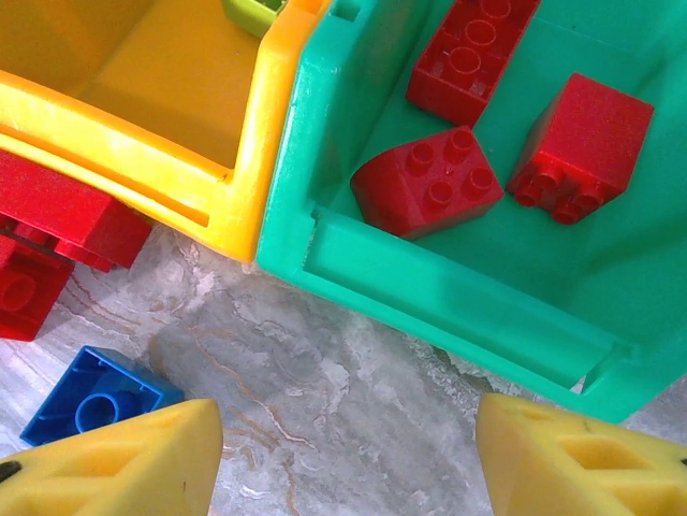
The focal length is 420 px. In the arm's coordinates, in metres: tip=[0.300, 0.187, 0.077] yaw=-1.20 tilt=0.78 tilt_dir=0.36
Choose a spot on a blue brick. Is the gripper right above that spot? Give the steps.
Blue brick: pixel (103, 389)
Where the gripper would land: (347, 412)
Error right in the image ≈ -0.083 m
Error up in the image ≈ 0.008 m
Image right, in the arm's axes = (cos(yaw), sin(yaw)) = (cos(-1.20), sin(-1.20)) = (0.362, -0.932)
Image up, in the arm's axes = (-sin(yaw), cos(yaw)) = (0.932, 0.362)
Move = error right × image right + error up × image up = -0.083 × (0.362, -0.932) + 0.008 × (0.932, 0.362) = (-0.023, 0.080) m
New position = tip + move = (0.300, 0.187) + (-0.023, 0.080) = (0.277, 0.267) m
Distance to move = √((-0.023)² + 0.080²) = 0.083 m
Lined up (within 0.02 m)? 0.083 ≥ 0.02, so no
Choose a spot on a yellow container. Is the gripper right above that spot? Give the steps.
Yellow container: pixel (151, 101)
Where the gripper would land: (347, 412)
Error right in the image ≈ -0.083 m
Error up in the image ≈ 0.127 m
Image right, in the arm's axes = (cos(yaw), sin(yaw)) = (cos(-1.20), sin(-1.20)) = (0.362, -0.932)
Image up, in the arm's axes = (-sin(yaw), cos(yaw)) = (0.932, 0.362)
Move = error right × image right + error up × image up = -0.083 × (0.362, -0.932) + 0.127 × (0.932, 0.362) = (0.088, 0.123) m
New position = tip + move = (0.300, 0.187) + (0.088, 0.123) = (0.388, 0.310) m
Distance to move = √(0.088² + 0.123²) = 0.151 m
Lined up (within 0.02 m)? 0.151 ≥ 0.02, so no
